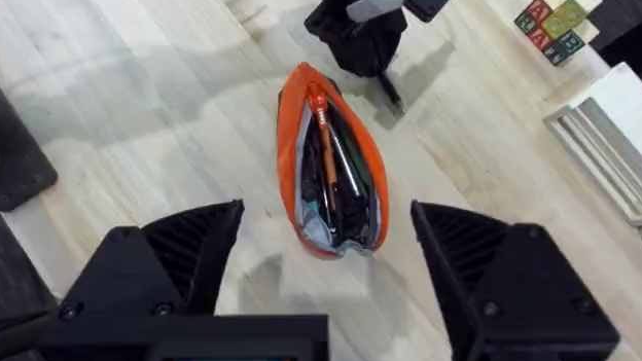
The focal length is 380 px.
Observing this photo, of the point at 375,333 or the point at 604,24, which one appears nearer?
the point at 375,333

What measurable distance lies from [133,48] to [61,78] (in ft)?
0.305

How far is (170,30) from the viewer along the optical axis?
0.493m

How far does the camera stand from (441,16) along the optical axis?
1.767ft

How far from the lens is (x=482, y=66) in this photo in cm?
52.8

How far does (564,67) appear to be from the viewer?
54.1 centimetres

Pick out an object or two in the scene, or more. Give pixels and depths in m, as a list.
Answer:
- orange pen [329,158]: 0.431 m

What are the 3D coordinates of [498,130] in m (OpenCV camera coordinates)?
(0.242, -0.069, 0.510)

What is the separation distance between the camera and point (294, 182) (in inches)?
15.33

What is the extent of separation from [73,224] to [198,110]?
194 mm

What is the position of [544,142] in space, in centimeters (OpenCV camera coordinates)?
(30.7, -5.2, 51.3)

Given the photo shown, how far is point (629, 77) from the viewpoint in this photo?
486 mm

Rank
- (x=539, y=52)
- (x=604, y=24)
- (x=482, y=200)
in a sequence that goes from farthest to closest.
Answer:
(x=604, y=24)
(x=539, y=52)
(x=482, y=200)

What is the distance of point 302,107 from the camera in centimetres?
39.1

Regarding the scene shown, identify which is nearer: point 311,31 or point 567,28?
point 311,31

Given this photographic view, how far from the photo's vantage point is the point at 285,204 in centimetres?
39.3

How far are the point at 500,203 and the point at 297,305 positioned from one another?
0.950 ft

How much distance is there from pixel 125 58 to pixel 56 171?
16.2 cm
